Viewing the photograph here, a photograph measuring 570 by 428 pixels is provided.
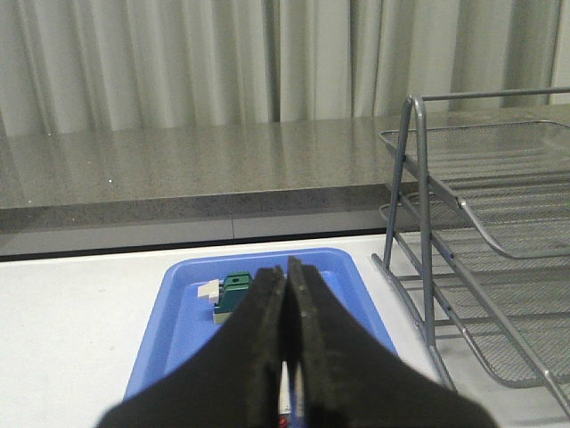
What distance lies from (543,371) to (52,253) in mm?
717

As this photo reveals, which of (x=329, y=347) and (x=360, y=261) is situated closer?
(x=329, y=347)

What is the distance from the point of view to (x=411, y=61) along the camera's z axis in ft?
4.263

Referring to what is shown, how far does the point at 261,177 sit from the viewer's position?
79.0cm

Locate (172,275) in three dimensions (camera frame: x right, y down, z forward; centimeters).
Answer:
(-15.5, 11.2, 60.0)

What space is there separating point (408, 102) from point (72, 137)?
3.364ft

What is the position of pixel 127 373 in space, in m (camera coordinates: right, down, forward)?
(-0.170, 0.192, 0.474)

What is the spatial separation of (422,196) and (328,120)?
33.76 inches

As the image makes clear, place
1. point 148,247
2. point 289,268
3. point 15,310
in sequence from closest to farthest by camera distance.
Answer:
1. point 289,268
2. point 15,310
3. point 148,247

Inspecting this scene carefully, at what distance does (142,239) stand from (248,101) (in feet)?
2.150

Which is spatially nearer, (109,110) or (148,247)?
(148,247)

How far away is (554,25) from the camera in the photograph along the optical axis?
48.92 inches

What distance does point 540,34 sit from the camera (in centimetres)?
126.0

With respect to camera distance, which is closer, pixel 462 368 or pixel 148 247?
pixel 462 368

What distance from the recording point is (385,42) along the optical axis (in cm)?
122.8

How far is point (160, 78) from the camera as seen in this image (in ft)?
3.984

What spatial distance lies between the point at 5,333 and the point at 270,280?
576 millimetres

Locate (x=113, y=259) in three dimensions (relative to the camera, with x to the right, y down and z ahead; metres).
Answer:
(-0.281, 0.106, 0.717)

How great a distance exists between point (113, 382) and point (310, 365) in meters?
0.461

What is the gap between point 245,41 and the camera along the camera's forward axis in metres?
1.218

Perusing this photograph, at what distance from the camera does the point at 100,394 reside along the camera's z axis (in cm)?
44.8

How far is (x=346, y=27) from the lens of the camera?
3.981 ft

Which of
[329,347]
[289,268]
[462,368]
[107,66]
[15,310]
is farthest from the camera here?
[107,66]
